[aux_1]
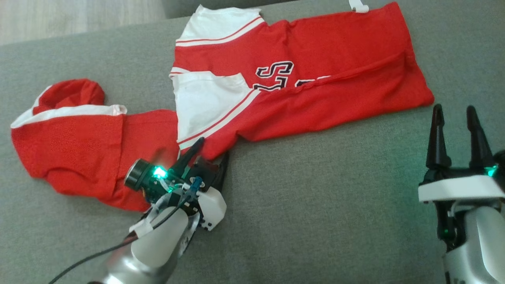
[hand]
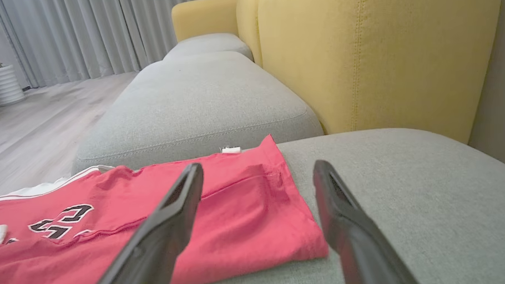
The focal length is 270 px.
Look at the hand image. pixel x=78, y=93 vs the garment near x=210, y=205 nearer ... The garment near x=210, y=205
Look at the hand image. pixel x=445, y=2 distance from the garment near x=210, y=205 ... 50.5 centimeters
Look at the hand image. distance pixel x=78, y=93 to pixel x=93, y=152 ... 262.7 centimeters
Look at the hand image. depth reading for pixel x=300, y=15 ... 72.2 centimeters
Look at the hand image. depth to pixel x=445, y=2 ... 44.9 centimeters
